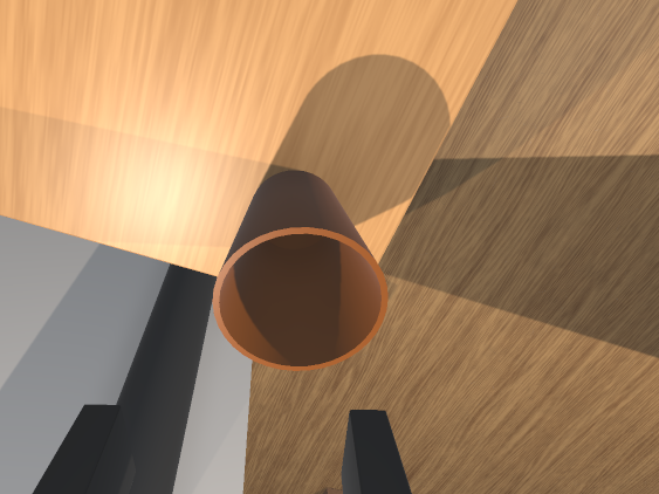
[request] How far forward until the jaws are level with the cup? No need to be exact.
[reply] 173 mm
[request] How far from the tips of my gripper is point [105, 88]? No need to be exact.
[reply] 228 mm
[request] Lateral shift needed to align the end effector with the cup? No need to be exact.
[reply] right 18 mm
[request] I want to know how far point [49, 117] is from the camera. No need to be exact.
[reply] 268 mm
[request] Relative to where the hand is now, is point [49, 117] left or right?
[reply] left
